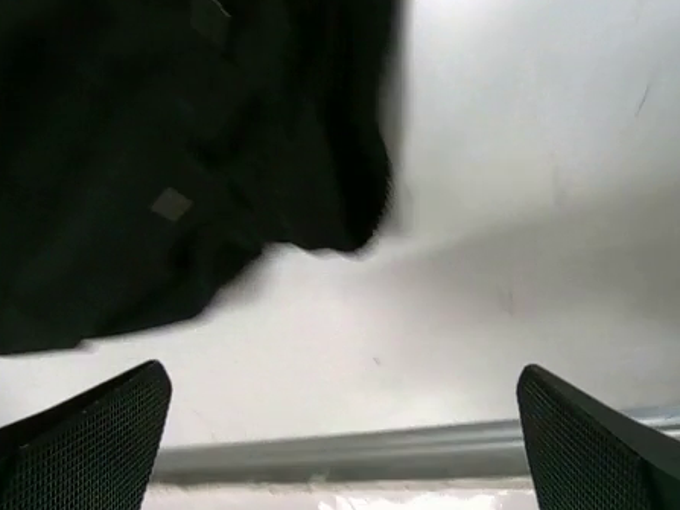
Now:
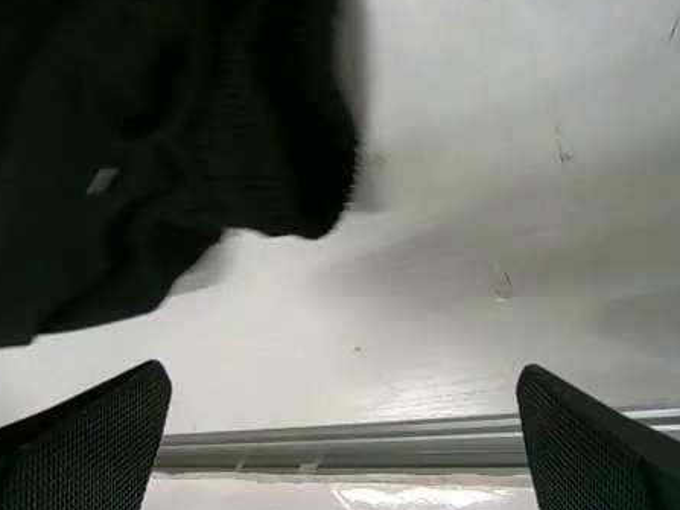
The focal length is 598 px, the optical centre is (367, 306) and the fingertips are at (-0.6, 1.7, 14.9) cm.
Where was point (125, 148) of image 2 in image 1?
[199, 173]
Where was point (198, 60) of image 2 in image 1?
[268, 104]
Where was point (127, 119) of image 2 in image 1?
[201, 149]
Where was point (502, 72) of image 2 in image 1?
[512, 125]
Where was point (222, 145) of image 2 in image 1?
[280, 173]
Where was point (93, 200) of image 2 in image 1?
[168, 222]
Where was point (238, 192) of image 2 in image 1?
[292, 213]
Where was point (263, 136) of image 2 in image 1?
[316, 167]
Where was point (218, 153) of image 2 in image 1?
[279, 180]
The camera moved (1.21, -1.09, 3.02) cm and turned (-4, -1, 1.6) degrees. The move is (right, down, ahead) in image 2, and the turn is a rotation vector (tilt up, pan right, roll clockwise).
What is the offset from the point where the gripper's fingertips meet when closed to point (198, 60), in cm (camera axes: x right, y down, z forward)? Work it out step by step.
Match in image 1: (268, 104)
Lens distortion: small
Without the rotation = (268, 104) rotated by (4, 1, -1.6) degrees = (270, 60)
Disparity in x = 270 - 198 = 72 px
Pixels from centre = 270 - 367 = -97 px
Depth = (focal length × move right - pixels from centre × move ahead) / disparity = (598 × 1.21 - (-97) × 3.02) / 72 = (723.58 - (-292.94)) / 72 = 1016.52 / 72 = 14.1 cm
Right of the camera = (x - centre x) × depth / focal length = (198 - 367) × 14.1 / 598 = -4.0 cm
Down from the camera = (y - centre y) × depth / focal length = (60 - 306) × 14.1 / 598 = -5.8 cm
From the fingertips = (right, down, depth) - fingertips = (-4.0, -5.8, 14.1) - (-0.6, 1.7, 14.9) = (-3.4, -7.5, -0.8) cm
Is that point where the fingertips would close? no
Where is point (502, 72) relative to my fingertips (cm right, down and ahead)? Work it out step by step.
Match in image 1: (512, 125)
Lens distortion: small
Without the rotation = (512, 125) rotated by (4, 1, -1.6) degrees = (521, 73)
Disparity in x = 521 - 502 = 19 px
Pixels from centre = 521 - 367 = 154 px
Depth = (focal length × move right - pixels from centre × move ahead) / disparity = (598 × 1.21 - 154 × 3.02) / 19 = (723.58 - 465.08) / 19 = 258.5 / 19 = 13.6 cm
Right of the camera = (x - centre x) × depth / focal length = (502 - 367) × 13.6 / 598 = 3.1 cm
Down from the camera = (y - centre y) × depth / focal length = (72 - 306) × 13.6 / 598 = -5.3 cm
From the fingertips = (right, down, depth) - fingertips = (3.1, -5.3, 13.6) - (-0.6, 1.7, 14.9) = (3.7, -7.0, -1.3) cm
Is that point where the fingertips would close? no
